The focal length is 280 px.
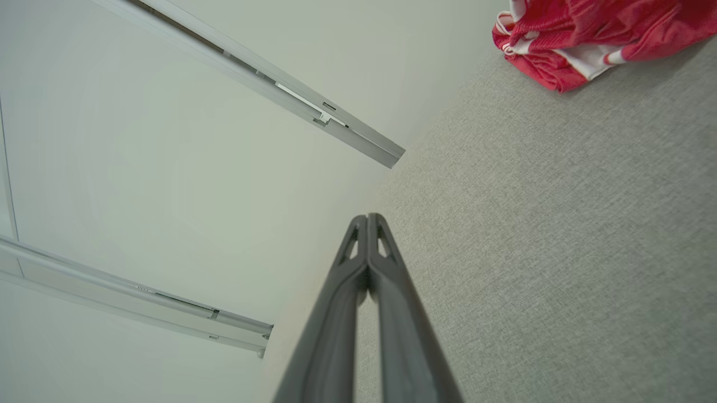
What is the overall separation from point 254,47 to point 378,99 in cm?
31.5

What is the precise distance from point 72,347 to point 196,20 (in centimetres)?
117.0

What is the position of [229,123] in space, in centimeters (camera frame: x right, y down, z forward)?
(-34.6, -20.6, 74.0)

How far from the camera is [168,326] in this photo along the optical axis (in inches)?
43.94

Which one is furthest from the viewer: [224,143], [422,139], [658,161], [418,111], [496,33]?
[224,143]

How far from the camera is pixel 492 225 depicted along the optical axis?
224mm

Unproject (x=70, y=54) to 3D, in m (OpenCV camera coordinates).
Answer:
(-0.702, -0.357, 0.634)

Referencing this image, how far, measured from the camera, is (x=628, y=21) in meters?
0.150

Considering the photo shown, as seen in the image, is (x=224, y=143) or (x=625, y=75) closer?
(x=625, y=75)

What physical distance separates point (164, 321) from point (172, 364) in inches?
6.80

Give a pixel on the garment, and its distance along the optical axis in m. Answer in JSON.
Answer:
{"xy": [587, 33], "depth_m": 0.164}

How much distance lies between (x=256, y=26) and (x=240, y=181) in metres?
0.429

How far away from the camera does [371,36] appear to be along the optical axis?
612mm

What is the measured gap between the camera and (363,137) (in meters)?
0.758

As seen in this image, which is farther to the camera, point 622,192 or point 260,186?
point 260,186

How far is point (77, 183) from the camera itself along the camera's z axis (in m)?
0.847

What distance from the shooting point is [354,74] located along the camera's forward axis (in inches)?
25.96

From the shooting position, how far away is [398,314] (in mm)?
67
